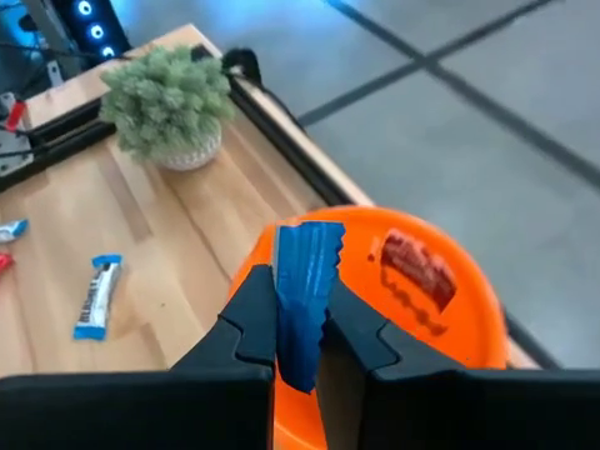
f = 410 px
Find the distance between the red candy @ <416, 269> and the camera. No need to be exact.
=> about 0.31 m
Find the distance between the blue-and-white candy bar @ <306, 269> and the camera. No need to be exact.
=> about 0.08 m
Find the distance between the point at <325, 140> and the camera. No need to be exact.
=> about 1.66 m
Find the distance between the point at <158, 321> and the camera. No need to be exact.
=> about 0.40 m
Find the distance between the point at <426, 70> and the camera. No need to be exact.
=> about 1.84 m
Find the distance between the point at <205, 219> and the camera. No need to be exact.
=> about 0.47 m
